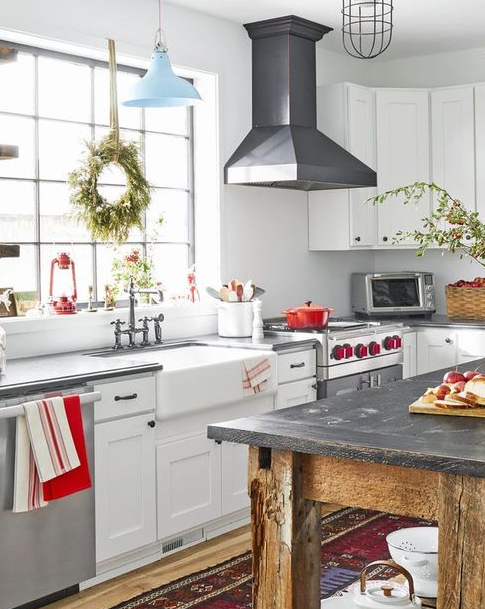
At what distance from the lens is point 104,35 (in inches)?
185

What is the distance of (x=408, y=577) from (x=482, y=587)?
0.33 metres

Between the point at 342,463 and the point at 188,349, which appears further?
the point at 188,349

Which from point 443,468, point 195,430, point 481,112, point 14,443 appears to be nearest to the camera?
point 443,468

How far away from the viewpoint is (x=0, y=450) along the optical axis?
129 inches

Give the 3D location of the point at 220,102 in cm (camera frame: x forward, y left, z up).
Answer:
(543, 13, 117)

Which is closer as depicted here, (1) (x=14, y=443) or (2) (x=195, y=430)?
(1) (x=14, y=443)

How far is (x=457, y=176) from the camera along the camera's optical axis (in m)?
6.20

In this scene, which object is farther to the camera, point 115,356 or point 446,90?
point 446,90

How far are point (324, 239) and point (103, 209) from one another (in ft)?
6.51

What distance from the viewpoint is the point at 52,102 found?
4667 millimetres

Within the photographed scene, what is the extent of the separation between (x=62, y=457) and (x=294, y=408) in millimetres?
1069

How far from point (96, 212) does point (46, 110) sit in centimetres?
56

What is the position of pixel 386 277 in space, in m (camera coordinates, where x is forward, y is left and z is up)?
(6.36, -0.98, 0.18)

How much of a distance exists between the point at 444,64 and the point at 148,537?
4214 millimetres

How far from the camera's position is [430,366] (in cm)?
599

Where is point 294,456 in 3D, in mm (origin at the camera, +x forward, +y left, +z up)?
(2410, -136, -397)

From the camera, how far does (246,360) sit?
4458mm

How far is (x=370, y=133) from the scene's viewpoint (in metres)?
6.17

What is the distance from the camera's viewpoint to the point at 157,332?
4.84 metres

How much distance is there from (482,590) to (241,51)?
163 inches

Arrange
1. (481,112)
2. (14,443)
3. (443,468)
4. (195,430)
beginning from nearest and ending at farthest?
(443,468) < (14,443) < (195,430) < (481,112)

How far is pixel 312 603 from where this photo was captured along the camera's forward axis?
2482mm
